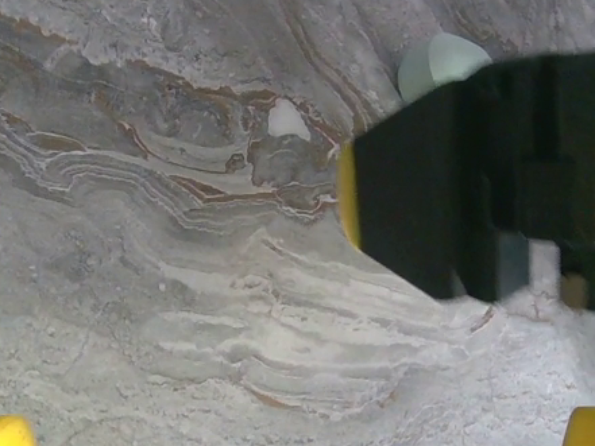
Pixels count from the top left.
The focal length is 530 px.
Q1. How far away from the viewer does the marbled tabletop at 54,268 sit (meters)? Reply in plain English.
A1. About 0.159 m.

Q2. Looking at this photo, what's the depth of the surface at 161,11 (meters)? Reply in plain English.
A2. It's roughly 0.199 m from the lens.

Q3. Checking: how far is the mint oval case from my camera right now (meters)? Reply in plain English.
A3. Roughly 0.256 m from the viewpoint.

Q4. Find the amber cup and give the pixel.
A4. I can't see the amber cup here.

